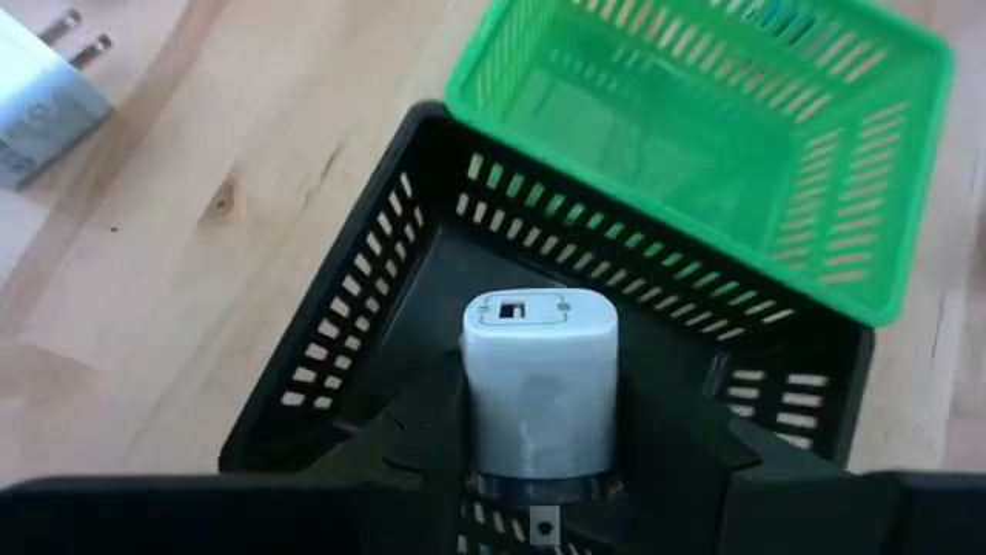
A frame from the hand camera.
Side to side, the width of the white plug at (539,332) is about 2.5 centimeters.
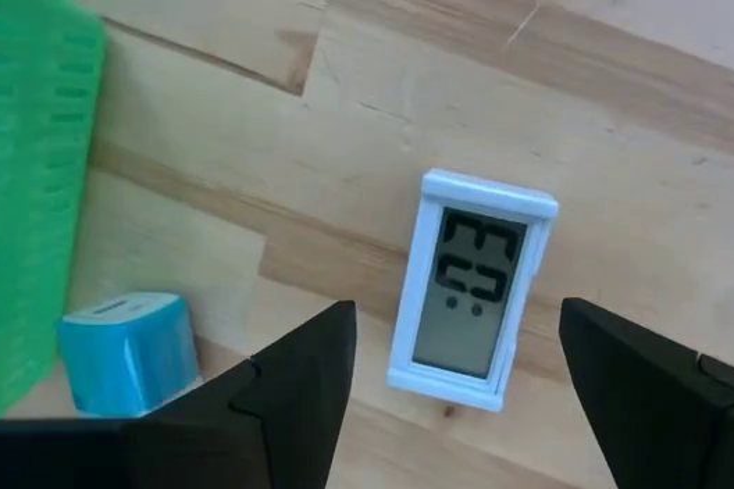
Side to side, the width of the small white clock at (487,220) is about 3.2 centimeters.
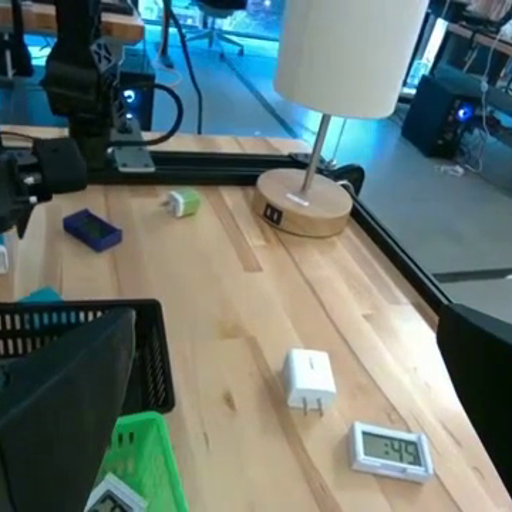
Side to side, the width of the clock at (388,452) is about 3.5 centimeters.
